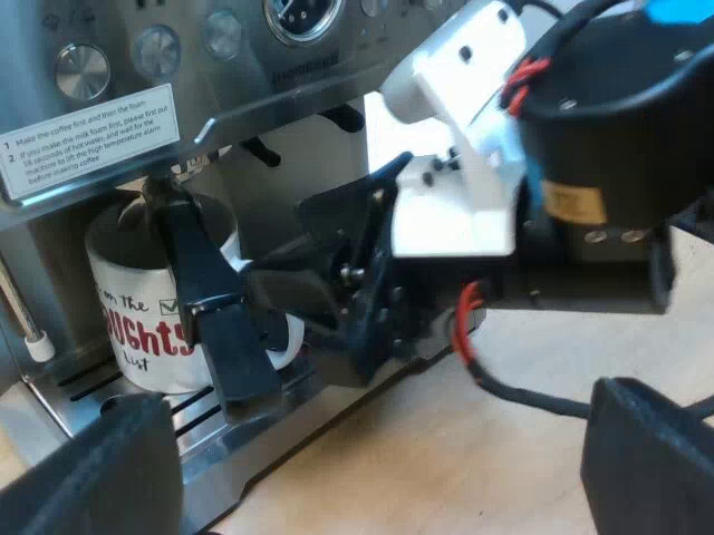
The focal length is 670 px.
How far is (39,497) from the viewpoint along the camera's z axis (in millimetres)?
81

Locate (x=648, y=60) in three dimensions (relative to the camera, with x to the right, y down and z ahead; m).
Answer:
(0.082, -0.065, 0.199)

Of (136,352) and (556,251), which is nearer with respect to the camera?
(556,251)

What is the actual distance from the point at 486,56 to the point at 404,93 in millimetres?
35

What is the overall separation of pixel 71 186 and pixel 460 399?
316mm

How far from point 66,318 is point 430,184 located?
0.243 meters

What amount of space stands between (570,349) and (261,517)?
0.272m

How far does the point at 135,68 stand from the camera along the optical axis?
0.252m

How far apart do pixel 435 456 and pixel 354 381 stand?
20.8 cm

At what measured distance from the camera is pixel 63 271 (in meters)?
0.383

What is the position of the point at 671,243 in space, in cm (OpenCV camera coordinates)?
(11.1, -1.5, 24.9)

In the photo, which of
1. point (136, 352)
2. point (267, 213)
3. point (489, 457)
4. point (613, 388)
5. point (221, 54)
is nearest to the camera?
point (613, 388)

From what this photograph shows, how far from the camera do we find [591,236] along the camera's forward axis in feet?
0.783

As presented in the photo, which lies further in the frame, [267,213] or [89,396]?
[267,213]

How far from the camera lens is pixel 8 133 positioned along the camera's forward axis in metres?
0.230

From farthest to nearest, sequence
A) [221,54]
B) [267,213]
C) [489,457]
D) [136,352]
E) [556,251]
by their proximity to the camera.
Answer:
[267,213], [489,457], [136,352], [221,54], [556,251]

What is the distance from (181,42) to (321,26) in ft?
0.240

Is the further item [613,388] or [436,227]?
[436,227]

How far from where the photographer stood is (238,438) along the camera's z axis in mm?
386

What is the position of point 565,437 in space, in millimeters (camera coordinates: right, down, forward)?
(137, 105, 467)

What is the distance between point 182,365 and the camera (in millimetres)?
392

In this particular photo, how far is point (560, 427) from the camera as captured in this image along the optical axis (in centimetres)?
47.3

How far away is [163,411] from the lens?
11.1cm
